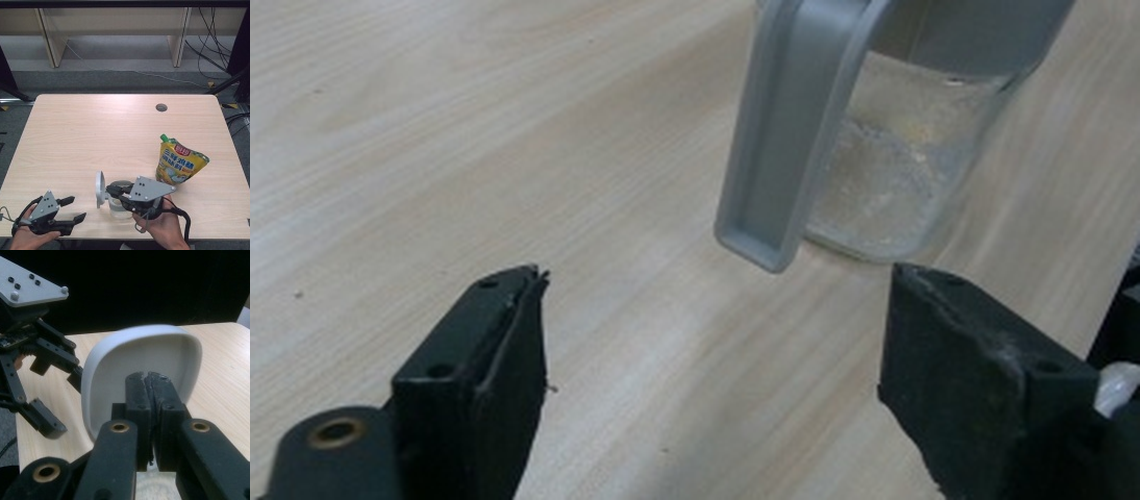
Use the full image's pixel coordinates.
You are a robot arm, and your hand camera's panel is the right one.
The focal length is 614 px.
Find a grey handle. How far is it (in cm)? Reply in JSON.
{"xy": [790, 105], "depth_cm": 13.4}
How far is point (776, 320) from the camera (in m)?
0.174
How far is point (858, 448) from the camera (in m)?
0.151
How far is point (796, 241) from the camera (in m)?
0.151
